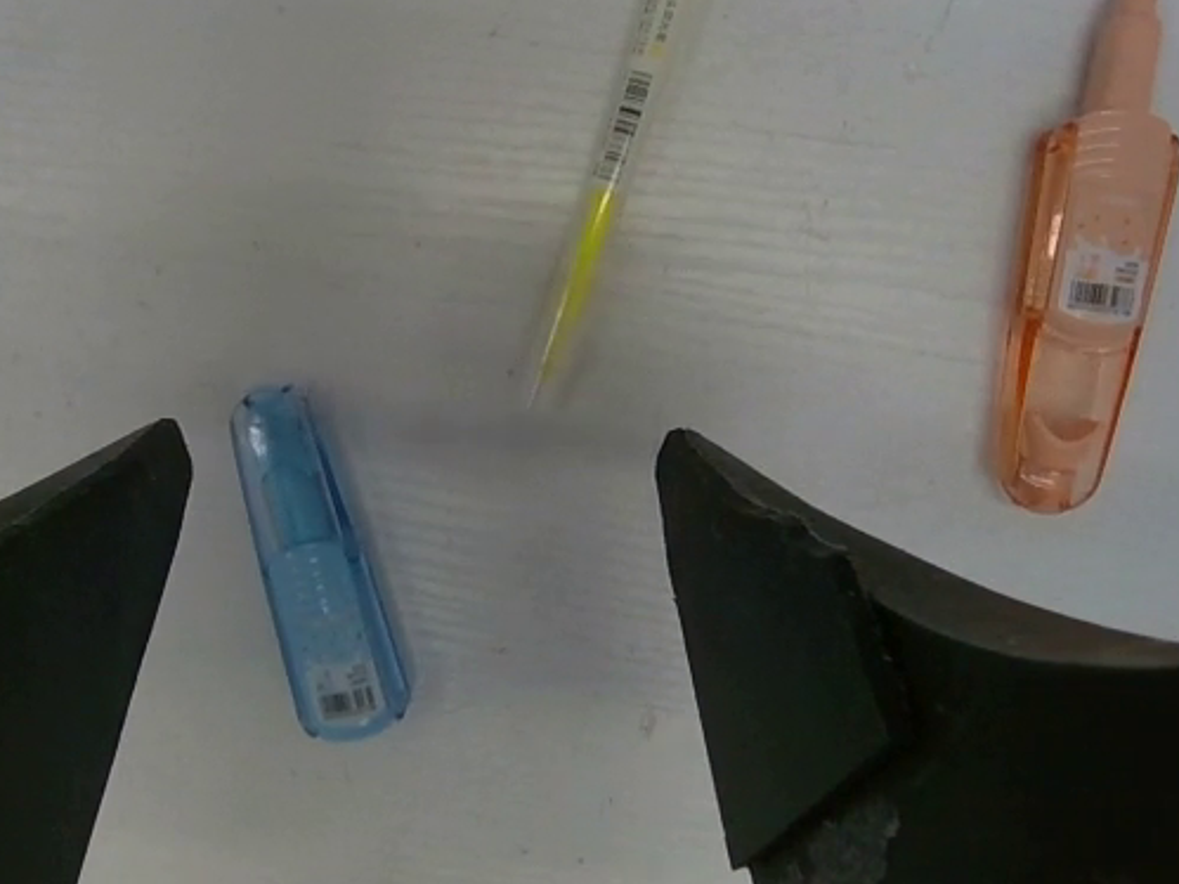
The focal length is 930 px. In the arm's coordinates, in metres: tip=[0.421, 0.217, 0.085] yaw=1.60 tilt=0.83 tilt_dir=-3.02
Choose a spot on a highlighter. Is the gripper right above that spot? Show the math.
Highlighter: at (1106, 169)
Where the gripper would land: (463, 402)
Offset right in the image ≈ 0.136 m
Offset up in the image ≈ 0.053 m
Image right, in the arm's axes = (cos(yaw), sin(yaw)) = (cos(1.60), sin(1.60)) = (-0.029, 1.000)
Image up, in the arm's axes = (-sin(yaw), cos(yaw)) = (-1.000, -0.029)
Move = offset right × image right + offset up × image up = 0.136 × (-0.029, 1.000) + 0.053 × (-1.000, -0.029) = (-0.057, 0.134) m
Target = tip + move = (0.421, 0.217) + (-0.057, 0.134) = (0.364, 0.351) m
Length of the move = √((-0.057)² + 0.134²) = 0.146 m
Lined up (within 0.02 m)? 0.146 ≥ 0.02, so no
